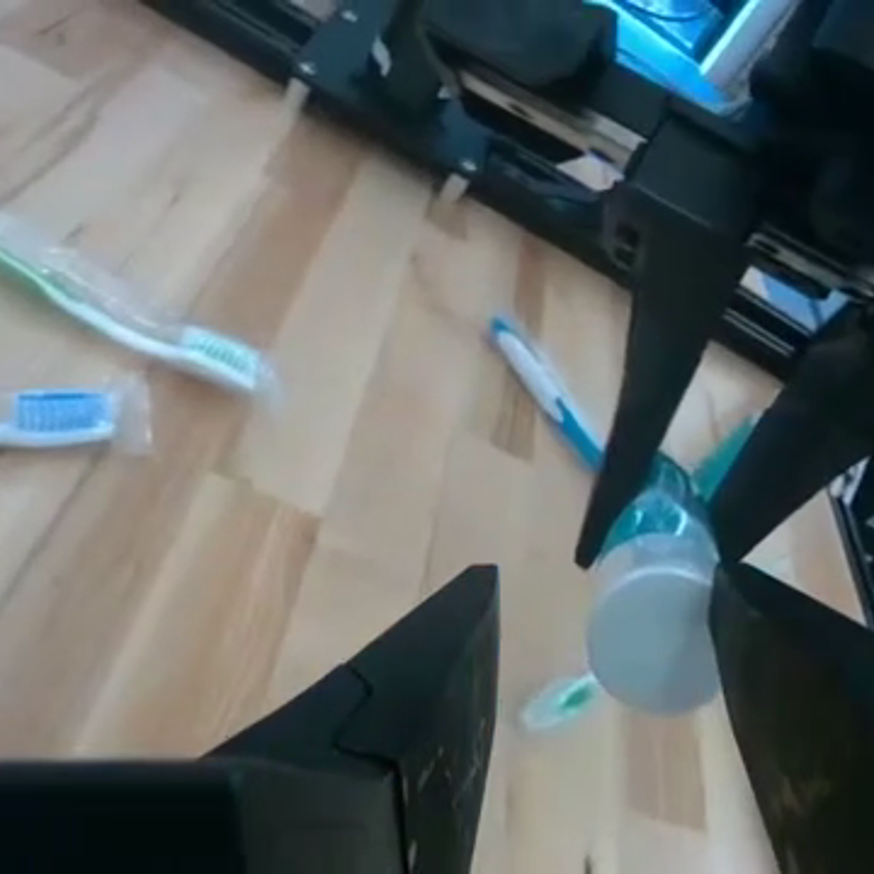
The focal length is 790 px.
If a printed copy of the photo were rotated by 180 degrees once, where would the white cap located at (649, 634) be, left or right? Answer: left
Suppose another picture is butted against this photo's left edge. Is the white cap located at (649, 634) nearer that shared border than the opposite edge? Answer: no
